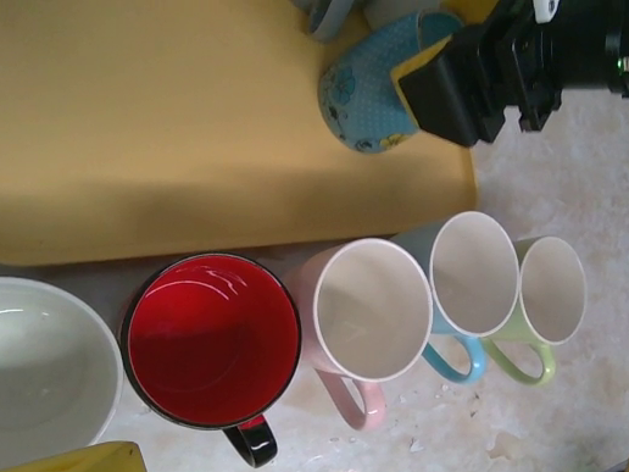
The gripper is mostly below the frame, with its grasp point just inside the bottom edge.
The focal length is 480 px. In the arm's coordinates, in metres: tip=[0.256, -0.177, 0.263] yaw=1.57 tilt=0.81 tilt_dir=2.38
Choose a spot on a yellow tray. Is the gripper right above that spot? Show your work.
Yellow tray: at (162, 131)
Where the gripper would land: (151, 379)
Offset right in the image: about 0.000 m
Offset up in the image: about 0.158 m
Image right, in the arm's axes = (cos(yaw), sin(yaw)) = (cos(1.57), sin(1.57)) = (0.001, 1.000)
Image up, in the arm's axes = (-sin(yaw), cos(yaw)) = (-1.000, 0.001)
Move = offset right * image right + offset up * image up = 0.000 * (0.001, 1.000) + 0.158 * (-1.000, 0.001) = (-0.158, 0.000) m
Goal = tip + move = (0.256, -0.177) + (-0.158, 0.000) = (0.098, -0.177) m
Length of the move = sqrt((-0.158)^2 + 0.000^2) = 0.158 m
Lined up (within 0.02 m)? 0.158 >= 0.02, so no
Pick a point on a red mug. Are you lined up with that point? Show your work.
Red mug: at (211, 336)
Where the gripper would land: (151, 379)
Offset right in the image: about 0.035 m
Offset up in the image: about 0.027 m
Image right, in the arm's axes = (cos(yaw), sin(yaw)) = (cos(1.57), sin(1.57)) = (0.001, 1.000)
Image up, in the arm's axes = (-sin(yaw), cos(yaw)) = (-1.000, 0.001)
Move = offset right * image right + offset up * image up = 0.035 * (0.001, 1.000) + 0.027 * (-1.000, 0.001) = (-0.027, 0.035) m
Goal = tip + move = (0.256, -0.177) + (-0.027, 0.035) = (0.229, -0.142) m
Length of the move = sqrt((-0.027)^2 + 0.035^2) = 0.044 m
Lined up (within 0.02 m)? 0.044 >= 0.02, so no
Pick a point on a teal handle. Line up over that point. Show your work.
Teal handle: at (471, 344)
Where the gripper would land: (151, 379)
Offset right in the image: about 0.182 m
Offset up in the image: about 0.022 m
Image right, in the arm's axes = (cos(yaw), sin(yaw)) = (cos(1.57), sin(1.57)) = (0.001, 1.000)
Image up, in the arm's axes = (-sin(yaw), cos(yaw)) = (-1.000, 0.001)
Move = offset right * image right + offset up * image up = 0.182 * (0.001, 1.000) + 0.022 * (-1.000, 0.001) = (-0.022, 0.182) m
Goal = tip + move = (0.256, -0.177) + (-0.022, 0.182) = (0.234, 0.005) m
Length of the move = sqrt((-0.022)^2 + 0.182^2) = 0.183 m
Lined up before the move (within 0.02 m)? 0.183 >= 0.02, so no
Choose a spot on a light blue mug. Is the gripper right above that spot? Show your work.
Light blue mug: at (466, 256)
Where the gripper would land: (151, 379)
Offset right in the image: about 0.203 m
Offset up in the image: about 0.088 m
Image right, in the arm's axes = (cos(yaw), sin(yaw)) = (cos(1.57), sin(1.57)) = (0.001, 1.000)
Image up, in the arm's axes = (-sin(yaw), cos(yaw)) = (-1.000, 0.001)
Move = offset right * image right + offset up * image up = 0.203 * (0.001, 1.000) + 0.088 * (-1.000, 0.001) = (-0.088, 0.203) m
Goal = tip + move = (0.256, -0.177) + (-0.088, 0.203) = (0.168, 0.026) m
Length of the move = sqrt((-0.088)^2 + 0.203^2) = 0.221 m
Lined up (within 0.02 m)? 0.221 >= 0.02, so no
